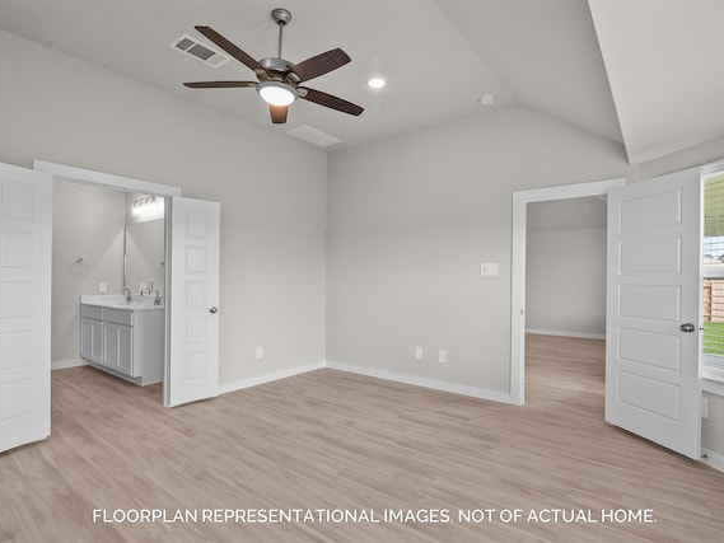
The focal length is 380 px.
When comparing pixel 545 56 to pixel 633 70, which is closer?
pixel 633 70

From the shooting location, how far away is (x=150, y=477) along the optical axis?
8.24 ft

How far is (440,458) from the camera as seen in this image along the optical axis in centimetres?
272

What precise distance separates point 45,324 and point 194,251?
4.30ft

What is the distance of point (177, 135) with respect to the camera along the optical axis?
395cm

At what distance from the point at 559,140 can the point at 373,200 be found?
7.54 feet

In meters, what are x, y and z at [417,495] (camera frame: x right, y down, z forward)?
(0.34, 1.34, 2.26)

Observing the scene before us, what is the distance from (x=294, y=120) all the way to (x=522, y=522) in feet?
13.9

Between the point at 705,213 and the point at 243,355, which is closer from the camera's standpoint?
the point at 705,213

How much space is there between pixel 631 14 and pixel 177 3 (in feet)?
8.73

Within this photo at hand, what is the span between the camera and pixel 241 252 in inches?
177

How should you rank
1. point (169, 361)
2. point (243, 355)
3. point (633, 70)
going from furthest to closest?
point (243, 355), point (169, 361), point (633, 70)

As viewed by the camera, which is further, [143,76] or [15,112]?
[143,76]

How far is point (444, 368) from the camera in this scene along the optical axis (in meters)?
4.38

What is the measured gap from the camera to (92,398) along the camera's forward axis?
4.10 metres

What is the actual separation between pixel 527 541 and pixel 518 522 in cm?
15

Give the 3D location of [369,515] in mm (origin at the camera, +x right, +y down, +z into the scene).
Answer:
(45, 1337, 2082)

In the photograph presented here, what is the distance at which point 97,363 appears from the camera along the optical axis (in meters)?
5.19

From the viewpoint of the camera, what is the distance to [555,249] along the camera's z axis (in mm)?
8840

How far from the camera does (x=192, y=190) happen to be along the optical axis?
407 cm

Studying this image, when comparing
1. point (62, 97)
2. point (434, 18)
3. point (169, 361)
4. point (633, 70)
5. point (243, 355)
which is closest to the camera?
point (633, 70)

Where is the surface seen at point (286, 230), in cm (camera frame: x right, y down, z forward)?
(-97, -53, 501)

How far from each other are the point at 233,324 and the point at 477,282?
281cm
